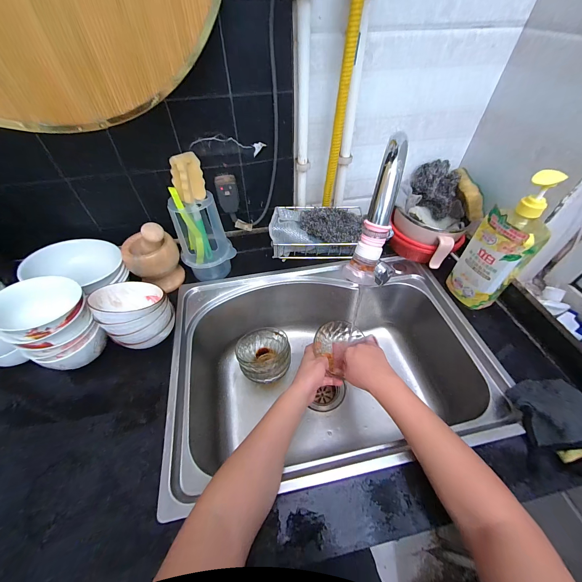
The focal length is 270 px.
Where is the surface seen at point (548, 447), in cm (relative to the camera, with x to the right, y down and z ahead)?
(37.5, 22.7, 38.9)

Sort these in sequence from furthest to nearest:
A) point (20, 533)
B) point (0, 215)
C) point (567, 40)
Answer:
point (0, 215) → point (567, 40) → point (20, 533)

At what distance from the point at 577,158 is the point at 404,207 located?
26.9 centimetres

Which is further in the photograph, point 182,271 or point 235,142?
point 182,271

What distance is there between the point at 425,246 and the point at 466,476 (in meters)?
0.43

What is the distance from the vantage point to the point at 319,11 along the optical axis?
0.40m

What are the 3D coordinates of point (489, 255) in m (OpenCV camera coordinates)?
(0.361, -0.064, 0.486)

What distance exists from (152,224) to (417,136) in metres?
0.57

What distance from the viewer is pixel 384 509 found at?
0.35 metres

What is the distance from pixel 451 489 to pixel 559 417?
227 millimetres

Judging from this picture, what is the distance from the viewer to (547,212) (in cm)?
47.1

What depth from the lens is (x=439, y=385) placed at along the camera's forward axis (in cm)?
60.7

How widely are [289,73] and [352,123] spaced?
13.9 cm

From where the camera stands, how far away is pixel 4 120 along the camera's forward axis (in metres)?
0.32

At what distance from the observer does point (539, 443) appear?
1.294 feet

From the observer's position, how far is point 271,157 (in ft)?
1.78

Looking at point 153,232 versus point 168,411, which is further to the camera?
point 153,232

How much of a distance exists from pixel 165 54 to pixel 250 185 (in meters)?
0.27

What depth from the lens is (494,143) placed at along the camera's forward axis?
0.55 meters

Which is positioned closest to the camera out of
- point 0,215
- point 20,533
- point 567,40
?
point 20,533

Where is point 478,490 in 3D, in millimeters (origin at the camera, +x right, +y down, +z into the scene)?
(209, 223, 299)

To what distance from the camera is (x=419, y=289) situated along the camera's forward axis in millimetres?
604

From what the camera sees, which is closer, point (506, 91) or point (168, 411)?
point (168, 411)
